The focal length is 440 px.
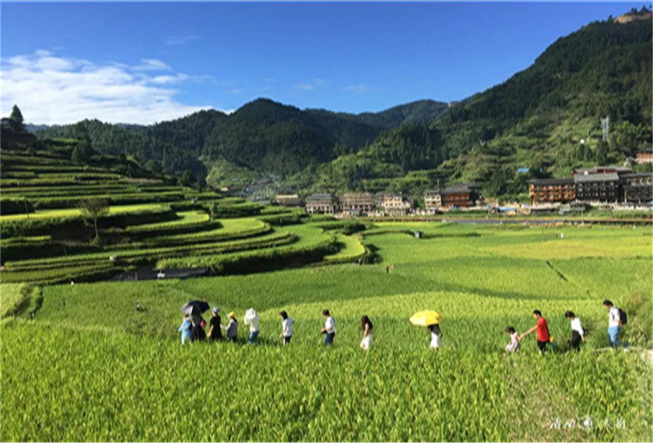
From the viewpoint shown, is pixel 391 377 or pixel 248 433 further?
pixel 391 377

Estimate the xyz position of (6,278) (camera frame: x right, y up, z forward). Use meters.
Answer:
(-21.13, -3.78, 28.92)

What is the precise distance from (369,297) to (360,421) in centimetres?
1814

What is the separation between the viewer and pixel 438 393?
8320mm

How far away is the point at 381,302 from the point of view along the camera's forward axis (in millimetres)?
23719

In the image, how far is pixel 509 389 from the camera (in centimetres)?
831

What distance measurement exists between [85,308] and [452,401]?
20.2 metres

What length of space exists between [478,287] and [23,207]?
42.7 m

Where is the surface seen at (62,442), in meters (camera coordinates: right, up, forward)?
(-4.38, -3.67, 7.28)

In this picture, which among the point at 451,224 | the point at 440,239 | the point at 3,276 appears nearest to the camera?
the point at 3,276

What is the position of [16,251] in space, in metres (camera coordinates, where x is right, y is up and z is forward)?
(-23.78, -2.30, 33.62)

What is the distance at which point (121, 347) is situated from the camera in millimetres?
11781

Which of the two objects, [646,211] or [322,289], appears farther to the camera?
[646,211]

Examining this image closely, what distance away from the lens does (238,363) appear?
33.7 feet

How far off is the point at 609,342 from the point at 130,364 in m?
12.6

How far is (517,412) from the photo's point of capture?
7379 mm

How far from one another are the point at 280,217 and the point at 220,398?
58.2 meters

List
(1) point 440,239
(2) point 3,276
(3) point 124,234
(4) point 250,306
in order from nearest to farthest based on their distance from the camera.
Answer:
(4) point 250,306
(2) point 3,276
(3) point 124,234
(1) point 440,239

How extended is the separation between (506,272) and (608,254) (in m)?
13.0

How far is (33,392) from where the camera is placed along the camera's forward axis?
9102 millimetres

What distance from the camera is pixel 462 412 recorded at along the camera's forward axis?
751cm

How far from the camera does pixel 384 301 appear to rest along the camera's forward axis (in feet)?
78.9

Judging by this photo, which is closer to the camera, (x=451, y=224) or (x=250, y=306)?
(x=250, y=306)
